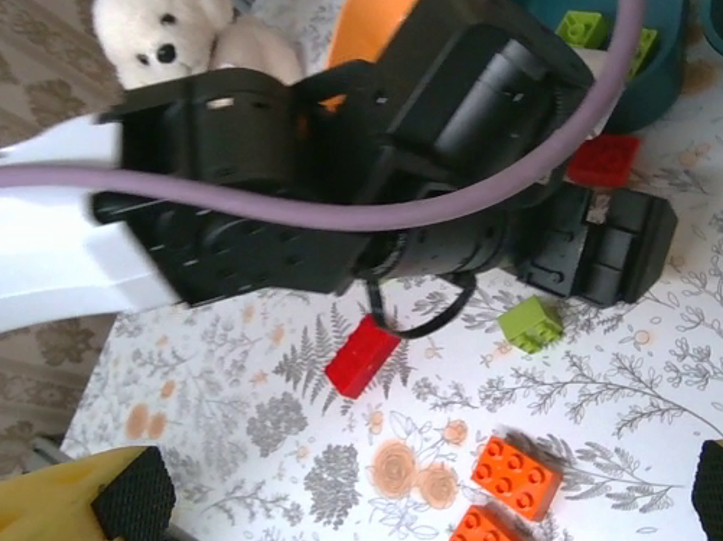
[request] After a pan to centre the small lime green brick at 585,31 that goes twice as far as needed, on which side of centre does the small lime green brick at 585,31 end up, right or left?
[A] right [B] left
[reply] [B]
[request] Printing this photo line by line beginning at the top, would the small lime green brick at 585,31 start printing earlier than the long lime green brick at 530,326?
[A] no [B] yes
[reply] [B]
